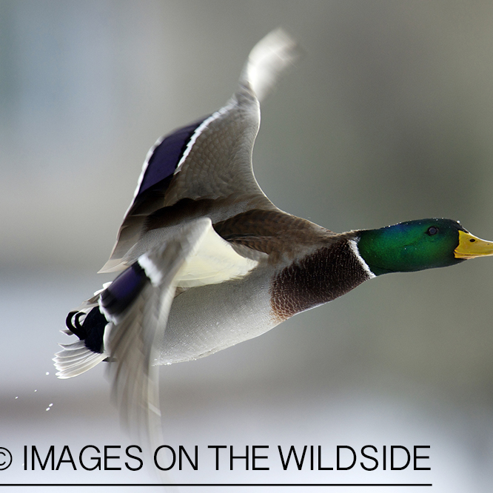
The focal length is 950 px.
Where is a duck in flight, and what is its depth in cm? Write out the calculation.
Position in the image: (226, 252)
Endpoints: (53, 359), (446, 219)
Size in the image = sqrt((446 - 53)**2 + (359 - 219)**2) = 417 px
Physical size ~ 47.0 cm
Distance = focal length * physical size / size in the image = 950 * 47.0 / 417 = 107.1 cm
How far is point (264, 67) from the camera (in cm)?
126.8
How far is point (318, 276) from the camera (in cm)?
107.1
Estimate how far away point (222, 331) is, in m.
1.07
